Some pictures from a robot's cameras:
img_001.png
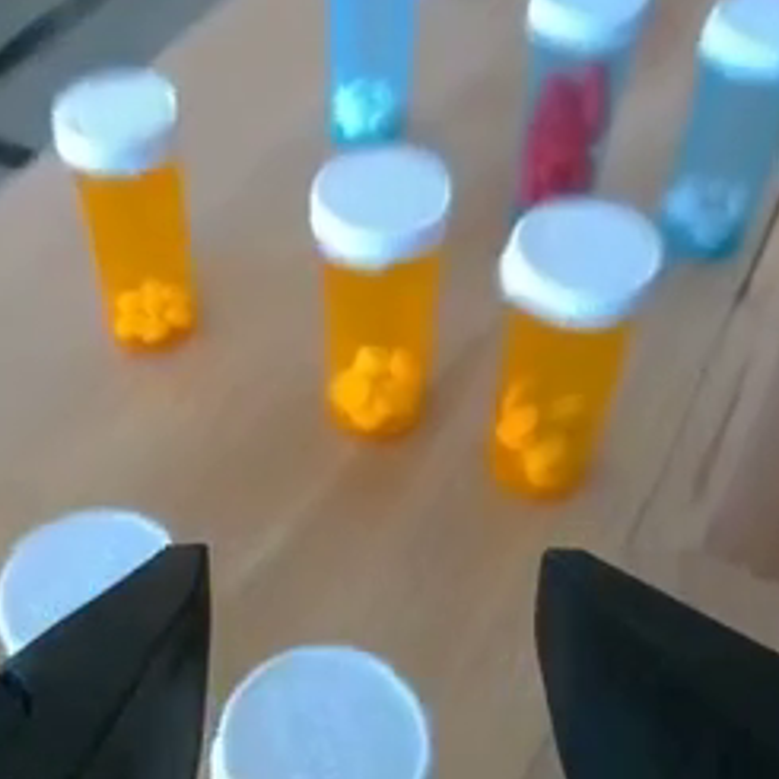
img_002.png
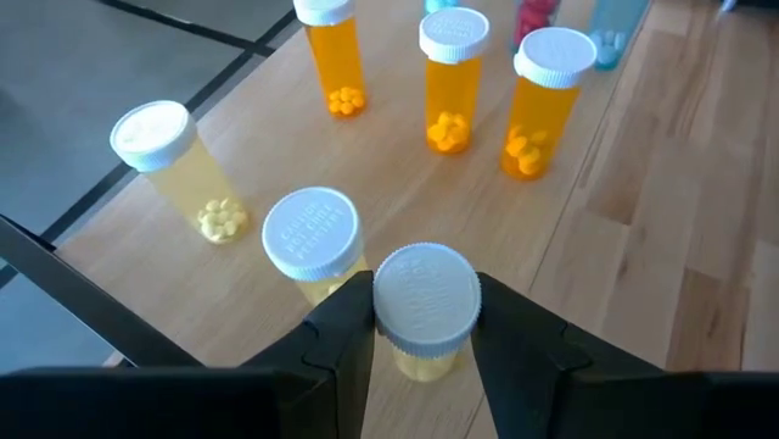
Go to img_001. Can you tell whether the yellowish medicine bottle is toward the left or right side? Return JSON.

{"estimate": "right"}

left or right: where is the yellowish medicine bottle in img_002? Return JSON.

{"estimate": "left"}

